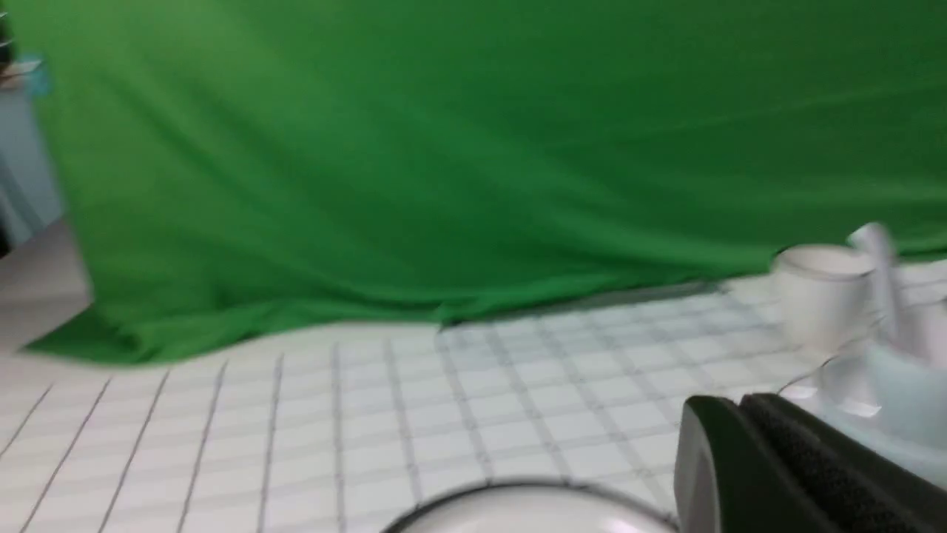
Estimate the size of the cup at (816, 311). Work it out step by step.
Physical span ≈ 8.9 cm
Endpoints: (811, 349), (825, 244)
Span in pixels = √((825 − 811)² + (349 − 244)²) = 106 px
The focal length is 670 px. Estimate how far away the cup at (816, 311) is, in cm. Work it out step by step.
Distance from the camera = focal length × physical span ÷ span in pixels = 670 × 8.9 ÷ 106 = 56.3 cm
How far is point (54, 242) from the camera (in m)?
0.889
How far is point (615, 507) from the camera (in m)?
0.362
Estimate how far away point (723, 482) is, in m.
0.092
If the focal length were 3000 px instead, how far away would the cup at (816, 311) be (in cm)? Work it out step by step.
Distance from the camera = focal length × physical span ÷ span in pixels = 3000 × 8.9 ÷ 106 = 251.9 cm
